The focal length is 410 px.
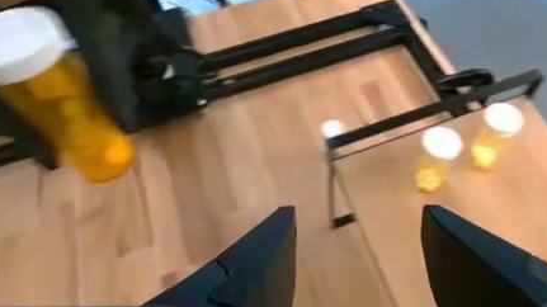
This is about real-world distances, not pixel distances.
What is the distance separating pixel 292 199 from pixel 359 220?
0.183 meters

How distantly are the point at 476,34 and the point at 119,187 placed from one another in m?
1.659

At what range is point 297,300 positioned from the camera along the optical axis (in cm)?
43.7

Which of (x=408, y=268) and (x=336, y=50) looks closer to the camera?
(x=408, y=268)

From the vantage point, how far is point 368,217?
320mm

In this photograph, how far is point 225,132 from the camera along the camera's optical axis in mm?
562

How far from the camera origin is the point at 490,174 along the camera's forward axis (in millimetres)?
322

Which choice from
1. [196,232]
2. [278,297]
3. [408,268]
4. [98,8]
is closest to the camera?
[278,297]

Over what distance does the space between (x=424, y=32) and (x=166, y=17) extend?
393 mm

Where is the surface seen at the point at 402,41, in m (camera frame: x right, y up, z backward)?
(0.195, 0.169, -0.596)

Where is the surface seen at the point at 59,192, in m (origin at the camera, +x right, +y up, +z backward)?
(-0.265, -0.048, -0.548)

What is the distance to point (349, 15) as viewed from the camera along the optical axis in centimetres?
62.1

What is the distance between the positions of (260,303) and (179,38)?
23.45 inches

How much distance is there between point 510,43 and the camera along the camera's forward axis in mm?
1630

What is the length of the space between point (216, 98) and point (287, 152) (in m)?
0.136

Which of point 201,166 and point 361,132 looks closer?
point 361,132

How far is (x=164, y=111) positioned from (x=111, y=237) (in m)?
0.175

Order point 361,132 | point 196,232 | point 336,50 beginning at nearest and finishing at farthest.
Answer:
point 361,132
point 196,232
point 336,50

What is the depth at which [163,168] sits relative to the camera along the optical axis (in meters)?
0.547

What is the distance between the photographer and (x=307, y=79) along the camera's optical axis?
0.592 metres

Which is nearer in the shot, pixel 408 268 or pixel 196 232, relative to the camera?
pixel 408 268

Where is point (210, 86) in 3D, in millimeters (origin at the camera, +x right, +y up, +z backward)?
(-86, 93, -587)

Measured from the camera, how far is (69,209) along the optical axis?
0.533 m
